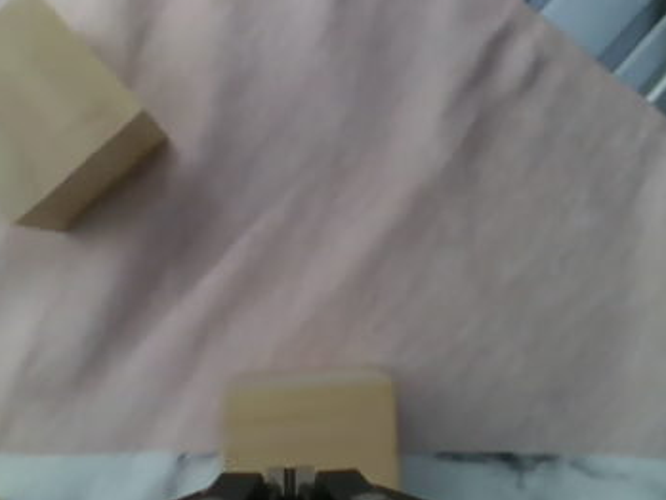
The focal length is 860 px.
Let me know the depth of the spot at pixel (623, 256).
Options: 36.2 centimeters | 20.0 centimeters
-> 36.2 centimeters
Estimate the camera's range to the spot at pixel (491, 205).
Options: 36.0 centimeters | 9.2 centimeters | 22.9 centimeters | 14.5 centimeters
-> 36.0 centimeters
What's the distance to the spot at pixel (415, 239) from the camera position?
Options: 35.8 centimeters | 13.3 centimeters | 21.8 centimeters | 58.7 centimeters
-> 35.8 centimeters
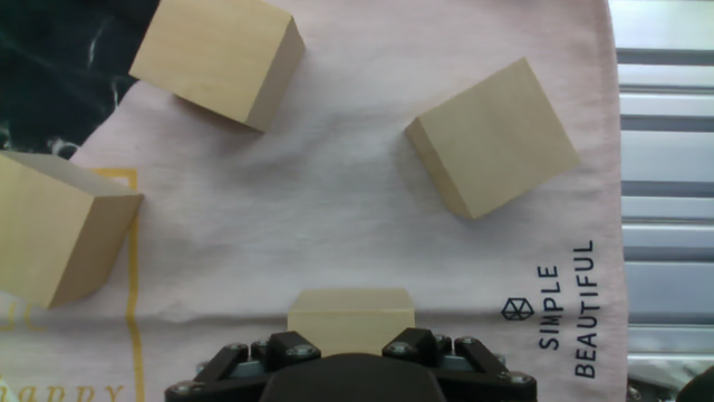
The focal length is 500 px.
Let me know the depth of the spot at pixel (253, 82).
Options: 66.6 centimeters | 24.3 centimeters | 40.3 centimeters
-> 24.3 centimeters
Estimate the camera's range to the spot at pixel (279, 25).
Options: 14.3 centimeters | 70.7 centimeters | 41.5 centimeters | 24.3 centimeters
-> 24.3 centimeters
What's the distance to the spot at pixel (124, 351) from the camera position?
Options: 30.4 centimeters | 93.7 centimeters | 17.3 centimeters | 53.4 centimeters
-> 30.4 centimeters
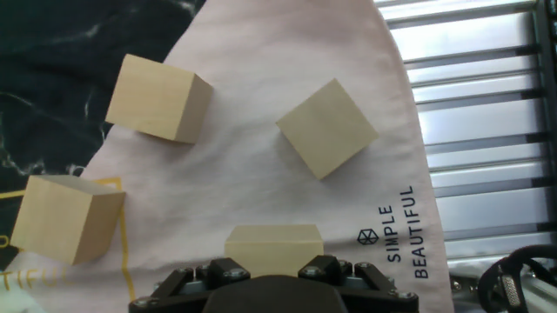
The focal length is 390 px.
Let me know the depth of the spot at pixel (540, 107).
Options: 74.5 centimeters | 35.5 centimeters
-> 35.5 centimeters
Estimate the camera's range to the spot at pixel (96, 249).
Options: 62.5 centimeters | 35.5 centimeters
-> 35.5 centimeters
What's the distance to the spot at pixel (328, 200) from the camera position?
Options: 36.2 centimeters | 137.1 centimeters | 70.5 centimeters | 266.7 centimeters
-> 36.2 centimeters
